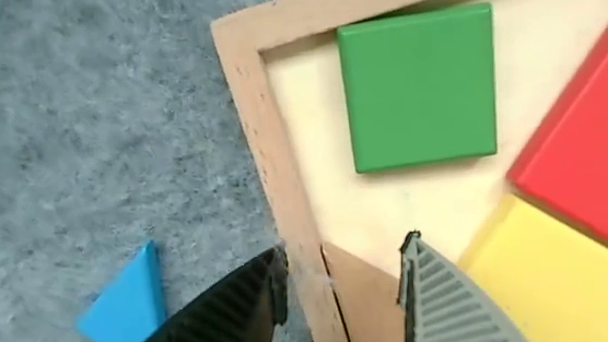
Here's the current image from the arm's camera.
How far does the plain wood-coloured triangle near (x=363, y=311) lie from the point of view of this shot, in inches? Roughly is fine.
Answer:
5 in.
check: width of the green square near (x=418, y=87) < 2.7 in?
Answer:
Yes.
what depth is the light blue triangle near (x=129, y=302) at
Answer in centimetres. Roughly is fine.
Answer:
14 cm.
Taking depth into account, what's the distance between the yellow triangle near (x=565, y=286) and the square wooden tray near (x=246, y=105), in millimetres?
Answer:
96 mm.
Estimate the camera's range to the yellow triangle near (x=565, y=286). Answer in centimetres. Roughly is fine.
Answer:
13 cm.
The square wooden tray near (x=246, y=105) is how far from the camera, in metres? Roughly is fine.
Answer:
0.12 m.
